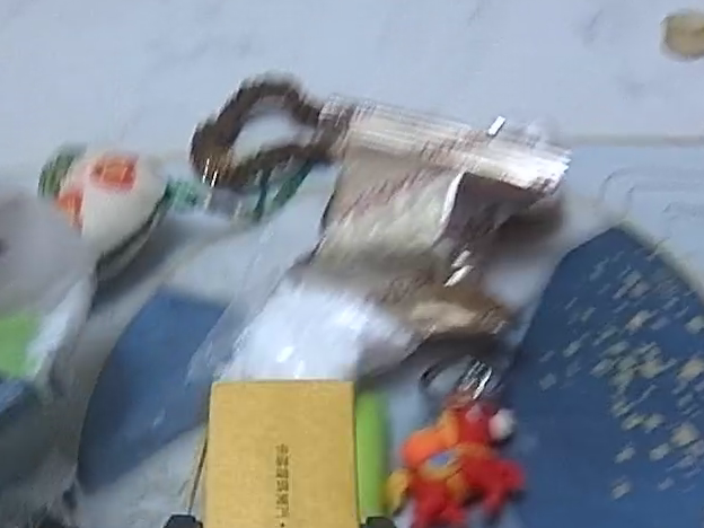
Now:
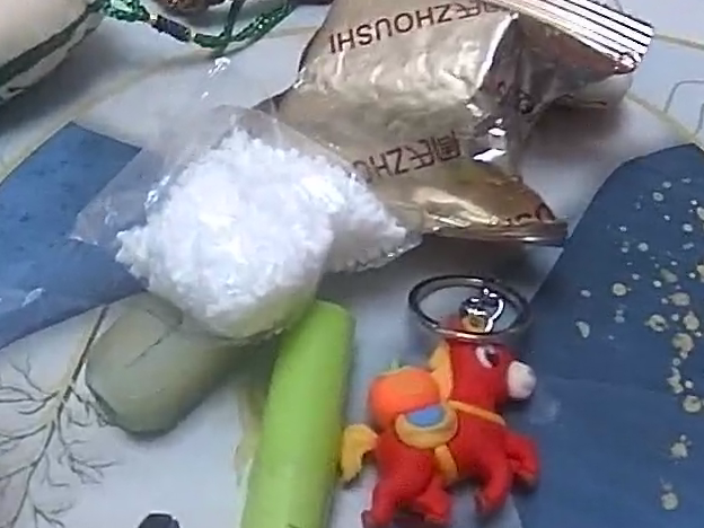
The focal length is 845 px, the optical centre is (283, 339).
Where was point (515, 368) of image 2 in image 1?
[498, 416]
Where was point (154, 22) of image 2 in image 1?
[208, 205]
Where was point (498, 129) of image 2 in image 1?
[461, 257]
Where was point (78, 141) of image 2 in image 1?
[167, 304]
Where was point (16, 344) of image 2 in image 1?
[153, 456]
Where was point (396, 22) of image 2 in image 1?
[383, 189]
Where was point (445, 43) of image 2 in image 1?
[418, 201]
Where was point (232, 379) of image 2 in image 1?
hidden
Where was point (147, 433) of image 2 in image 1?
hidden
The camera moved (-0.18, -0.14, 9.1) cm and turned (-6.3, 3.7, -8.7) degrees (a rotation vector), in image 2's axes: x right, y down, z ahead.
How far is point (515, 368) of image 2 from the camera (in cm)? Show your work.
Same point in image 1: (498, 416)
Lens distortion: small
With the camera's turn undone = (498, 416) rotated by (6.3, -3.7, 8.7) degrees = (433, 350)
Shift in x = 433 − 515 = -82 px
Pixels from centre = 433 − 283 = 150 px
Depth = (focal length × move right − pixels from centre × move ahead) / shift = (845 × (-0.18) − 150 × 9.1) / (-82) = (-152.1 − 1365) / (-82) = -1517.1 / (-82) = 18.5 cm
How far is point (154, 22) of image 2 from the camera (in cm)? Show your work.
Same point in image 1: (208, 205)
Lens distortion: too large to triangulate
Estimated depth ≈ 24.1 cm
